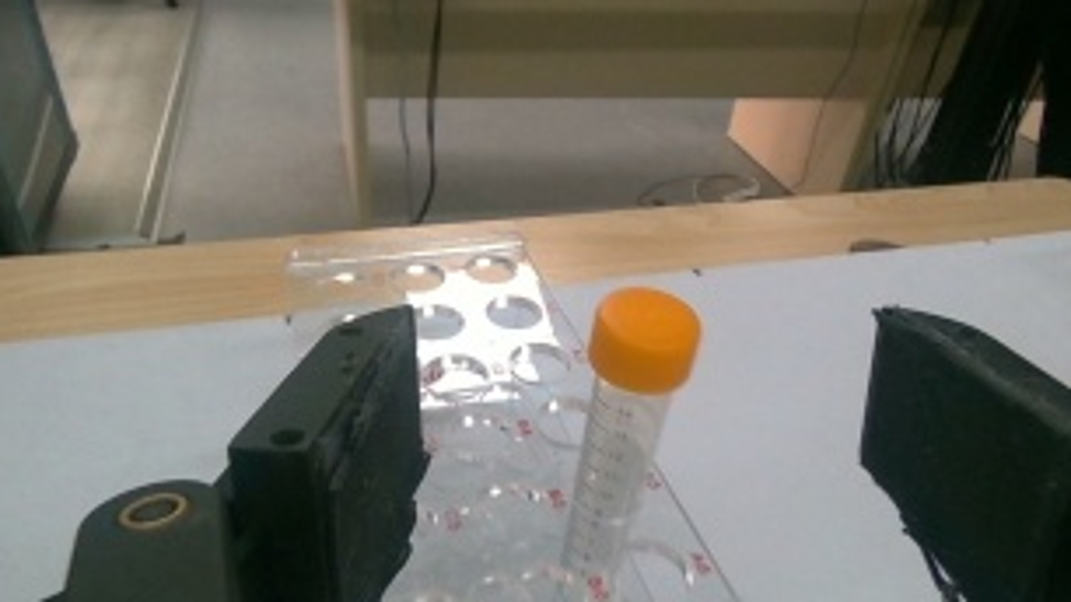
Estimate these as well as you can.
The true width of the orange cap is 0.8 inches.
